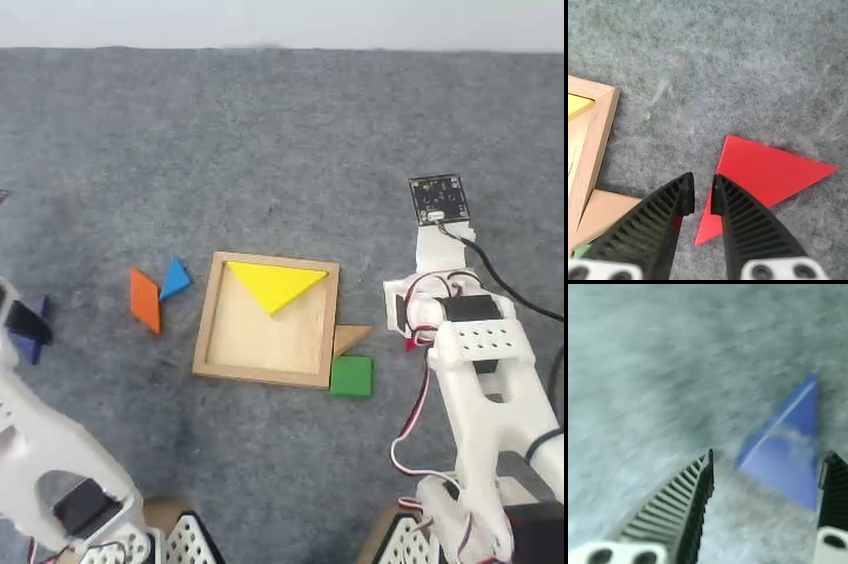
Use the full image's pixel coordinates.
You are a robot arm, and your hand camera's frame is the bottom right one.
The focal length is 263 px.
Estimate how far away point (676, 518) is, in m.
0.09
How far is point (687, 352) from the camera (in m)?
0.10
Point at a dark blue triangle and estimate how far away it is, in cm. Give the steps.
Position in the image: (789, 459)
Opposite edges: (748, 441), (817, 442)
Span in pixels = √((817 − 748)² + (442 − 441)²) = 69 px
Physical span ≈ 3.2 cm
Depth = focal length × physical span ÷ span in pixels = 263 × 3.2 ÷ 69 = 12.2 cm
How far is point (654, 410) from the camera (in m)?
0.12
